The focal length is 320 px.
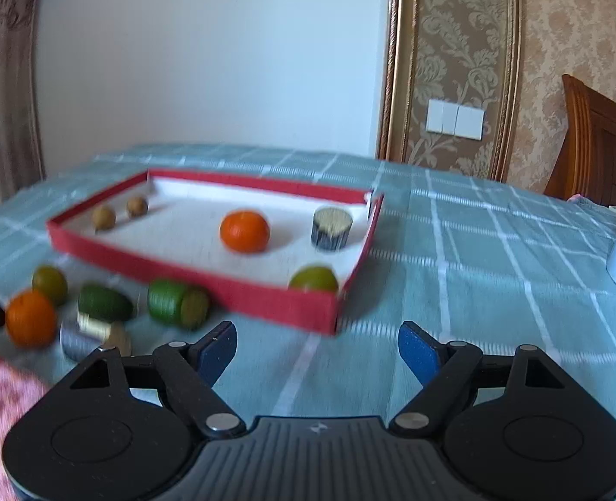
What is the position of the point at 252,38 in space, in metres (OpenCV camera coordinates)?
(-0.161, -0.600, 0.764)

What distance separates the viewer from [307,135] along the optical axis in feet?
2.963

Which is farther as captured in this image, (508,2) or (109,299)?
(508,2)

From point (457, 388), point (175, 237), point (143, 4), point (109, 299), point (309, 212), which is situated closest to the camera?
point (457, 388)

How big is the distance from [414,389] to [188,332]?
0.147m

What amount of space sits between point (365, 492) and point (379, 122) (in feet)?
2.819

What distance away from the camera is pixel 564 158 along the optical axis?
773mm

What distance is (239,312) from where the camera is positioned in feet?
0.708

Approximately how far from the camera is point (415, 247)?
31.8 cm

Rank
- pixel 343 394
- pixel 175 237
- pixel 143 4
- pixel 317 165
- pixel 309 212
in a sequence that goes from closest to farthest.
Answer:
1. pixel 343 394
2. pixel 175 237
3. pixel 309 212
4. pixel 317 165
5. pixel 143 4

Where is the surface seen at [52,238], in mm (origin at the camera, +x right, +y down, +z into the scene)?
(-276, -13, 268)

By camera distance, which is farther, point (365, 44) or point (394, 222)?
point (365, 44)

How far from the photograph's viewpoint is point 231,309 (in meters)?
0.216

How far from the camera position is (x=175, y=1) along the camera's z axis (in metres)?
0.694

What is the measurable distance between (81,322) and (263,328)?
12.0 cm

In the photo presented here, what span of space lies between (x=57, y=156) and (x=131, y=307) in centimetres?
116.0

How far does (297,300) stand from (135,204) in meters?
0.254

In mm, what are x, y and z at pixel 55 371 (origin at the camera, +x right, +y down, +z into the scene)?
(-166, 79, 152)

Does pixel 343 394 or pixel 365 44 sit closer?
pixel 343 394

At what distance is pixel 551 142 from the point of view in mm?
826

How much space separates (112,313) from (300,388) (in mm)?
136

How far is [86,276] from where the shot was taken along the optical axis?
24.5 cm

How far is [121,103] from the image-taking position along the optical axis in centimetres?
84.4
